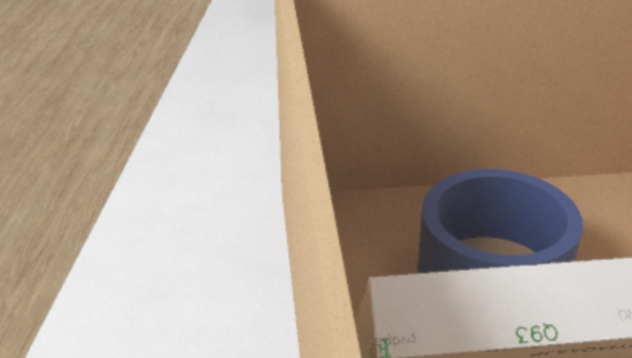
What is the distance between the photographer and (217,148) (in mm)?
648

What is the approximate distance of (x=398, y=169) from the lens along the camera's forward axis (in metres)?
0.591

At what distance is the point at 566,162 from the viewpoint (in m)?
0.601

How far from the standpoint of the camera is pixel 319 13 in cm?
51.9

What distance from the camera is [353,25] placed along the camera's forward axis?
1.725 ft

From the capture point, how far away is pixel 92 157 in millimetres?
1801

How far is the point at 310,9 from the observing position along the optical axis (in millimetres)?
517

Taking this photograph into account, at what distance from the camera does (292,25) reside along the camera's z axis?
1.394ft
